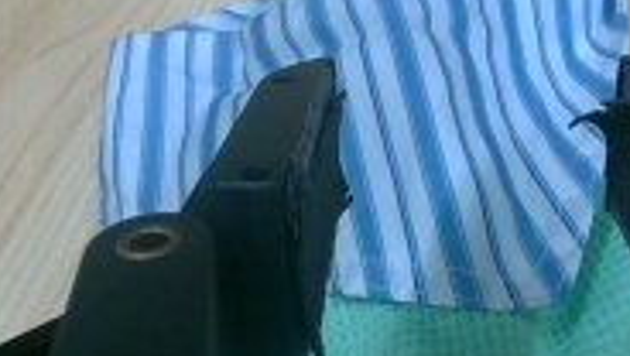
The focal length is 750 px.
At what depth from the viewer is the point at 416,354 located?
129 mm

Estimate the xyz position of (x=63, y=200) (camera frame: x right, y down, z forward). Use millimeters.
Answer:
(-63, 5, 202)

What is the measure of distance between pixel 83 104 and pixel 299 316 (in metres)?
0.142

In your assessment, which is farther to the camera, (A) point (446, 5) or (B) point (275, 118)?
(A) point (446, 5)

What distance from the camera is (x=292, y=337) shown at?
0.086 meters

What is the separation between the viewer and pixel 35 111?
0.212 m

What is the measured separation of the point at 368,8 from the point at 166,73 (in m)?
0.059

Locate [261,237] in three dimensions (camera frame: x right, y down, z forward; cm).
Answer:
(-0.5, 0.6, 8.2)

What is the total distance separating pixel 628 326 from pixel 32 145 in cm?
15.7

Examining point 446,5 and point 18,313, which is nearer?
point 446,5

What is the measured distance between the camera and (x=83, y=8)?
0.722ft

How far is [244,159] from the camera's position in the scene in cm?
8.6

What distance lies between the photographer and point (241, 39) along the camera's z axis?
19.7 cm

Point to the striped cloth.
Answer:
(450, 46)

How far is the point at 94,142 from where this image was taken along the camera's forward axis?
0.674ft

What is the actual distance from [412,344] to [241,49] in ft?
0.318

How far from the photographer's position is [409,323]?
0.134m

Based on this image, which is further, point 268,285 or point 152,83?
point 152,83
